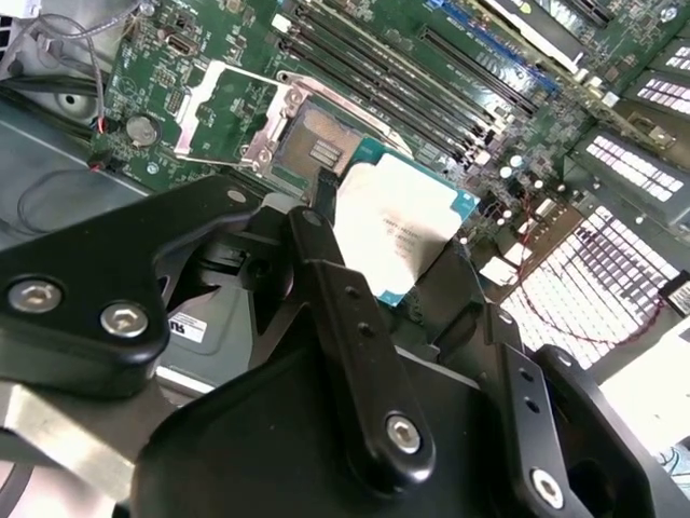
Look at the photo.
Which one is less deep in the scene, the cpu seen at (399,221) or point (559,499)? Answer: Point (559,499)
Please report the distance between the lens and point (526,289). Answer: 0.300 m
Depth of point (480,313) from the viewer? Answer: 0.122 m
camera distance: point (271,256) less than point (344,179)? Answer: Yes
